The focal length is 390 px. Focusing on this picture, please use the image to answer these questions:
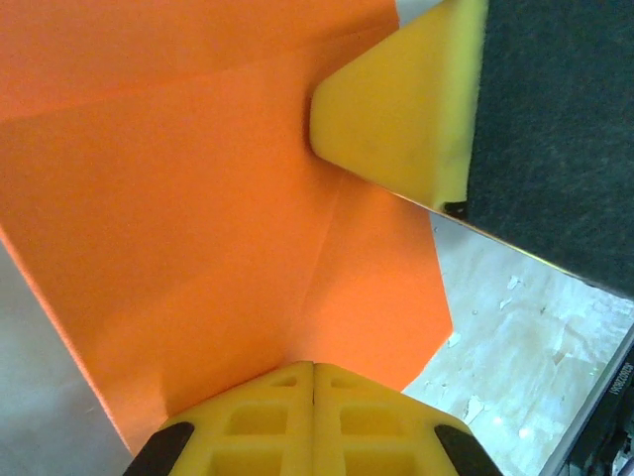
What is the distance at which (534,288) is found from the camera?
185 mm

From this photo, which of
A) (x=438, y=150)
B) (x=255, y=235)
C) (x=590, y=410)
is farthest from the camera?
(x=590, y=410)

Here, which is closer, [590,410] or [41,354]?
[41,354]

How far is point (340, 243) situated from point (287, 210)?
0.019m

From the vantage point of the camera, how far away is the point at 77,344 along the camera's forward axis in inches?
2.54

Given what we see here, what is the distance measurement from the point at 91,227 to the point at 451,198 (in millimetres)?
58

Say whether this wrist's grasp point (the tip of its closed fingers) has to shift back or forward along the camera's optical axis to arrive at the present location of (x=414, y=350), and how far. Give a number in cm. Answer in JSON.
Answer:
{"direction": "forward", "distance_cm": 3.4}

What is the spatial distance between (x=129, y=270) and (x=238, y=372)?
0.033 metres

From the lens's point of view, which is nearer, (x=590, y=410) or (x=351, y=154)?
(x=351, y=154)

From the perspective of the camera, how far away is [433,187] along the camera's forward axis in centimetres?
6.1

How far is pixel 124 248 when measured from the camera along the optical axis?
67mm

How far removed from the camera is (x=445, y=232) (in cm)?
13.0

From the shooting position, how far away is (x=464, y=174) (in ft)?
0.196

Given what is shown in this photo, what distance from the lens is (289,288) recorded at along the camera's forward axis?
0.298 ft

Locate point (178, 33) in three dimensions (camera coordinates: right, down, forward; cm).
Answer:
(-2.3, -3.6, 6.8)

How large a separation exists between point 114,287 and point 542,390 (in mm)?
232

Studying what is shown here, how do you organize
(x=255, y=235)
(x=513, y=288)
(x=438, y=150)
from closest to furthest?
1. (x=438, y=150)
2. (x=255, y=235)
3. (x=513, y=288)

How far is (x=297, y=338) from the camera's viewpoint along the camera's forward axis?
95 millimetres

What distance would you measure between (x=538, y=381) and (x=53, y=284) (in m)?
0.231

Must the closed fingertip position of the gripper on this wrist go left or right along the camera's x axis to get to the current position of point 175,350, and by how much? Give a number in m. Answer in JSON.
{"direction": "left", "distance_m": 0.027}

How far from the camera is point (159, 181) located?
0.069 m

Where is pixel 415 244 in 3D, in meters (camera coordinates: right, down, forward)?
(0.032, 0.001, 0.119)

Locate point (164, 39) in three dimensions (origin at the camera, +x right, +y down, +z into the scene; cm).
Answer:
(-2.5, -3.5, 6.6)

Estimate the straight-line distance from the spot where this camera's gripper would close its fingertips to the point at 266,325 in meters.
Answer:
0.019

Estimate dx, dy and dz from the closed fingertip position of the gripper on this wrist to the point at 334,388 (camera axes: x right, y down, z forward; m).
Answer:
(0.004, -0.005, -0.015)

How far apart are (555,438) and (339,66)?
26.9cm

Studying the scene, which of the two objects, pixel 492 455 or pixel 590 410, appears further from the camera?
pixel 590 410
